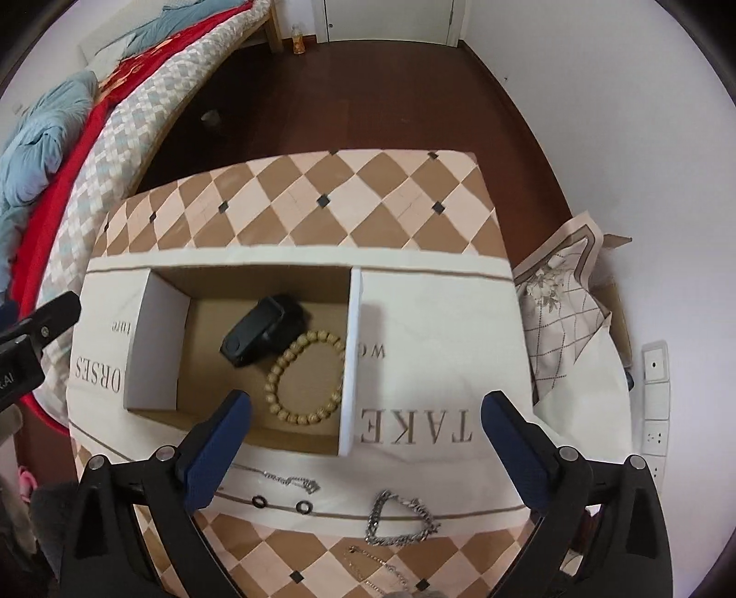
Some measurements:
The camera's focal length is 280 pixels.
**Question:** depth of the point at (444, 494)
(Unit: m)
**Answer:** 0.202 metres

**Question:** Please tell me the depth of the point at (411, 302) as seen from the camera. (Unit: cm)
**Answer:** 24.9 centimetres

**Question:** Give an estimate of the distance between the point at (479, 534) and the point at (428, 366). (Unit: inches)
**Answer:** 6.9 inches

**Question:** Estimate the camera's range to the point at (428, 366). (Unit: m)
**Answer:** 0.234 metres

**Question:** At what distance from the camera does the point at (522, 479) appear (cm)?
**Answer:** 6.8 centimetres

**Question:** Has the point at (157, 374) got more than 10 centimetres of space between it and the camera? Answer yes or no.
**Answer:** yes

